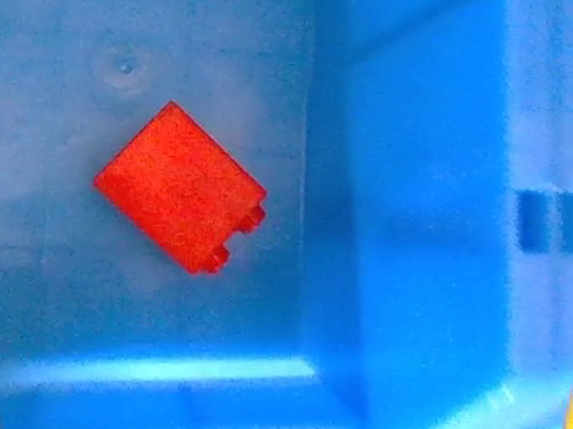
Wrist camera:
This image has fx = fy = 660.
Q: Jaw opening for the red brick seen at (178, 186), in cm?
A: I'd put it at 3.9 cm.
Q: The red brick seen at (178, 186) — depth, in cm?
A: 18.2 cm from the camera.
